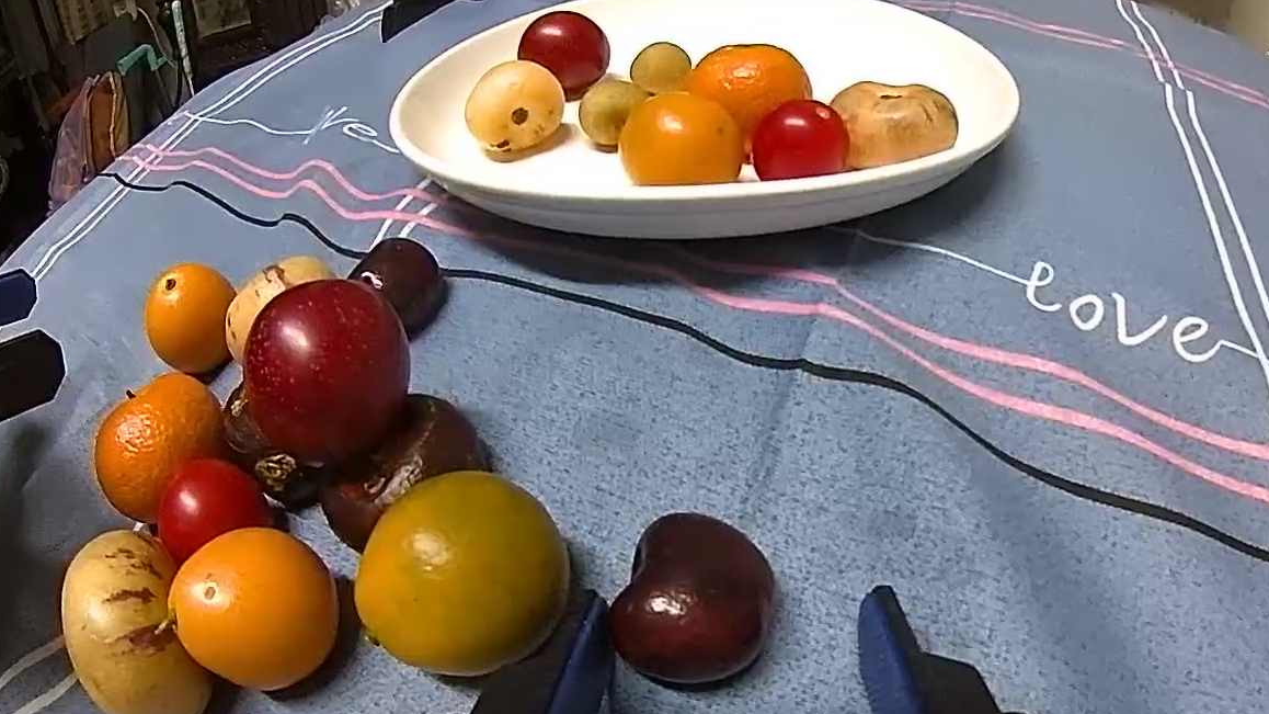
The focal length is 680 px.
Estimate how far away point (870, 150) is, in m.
0.204
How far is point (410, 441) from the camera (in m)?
0.136
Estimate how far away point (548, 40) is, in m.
0.252
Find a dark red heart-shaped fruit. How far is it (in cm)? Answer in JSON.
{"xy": [695, 610], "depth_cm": 11.2}
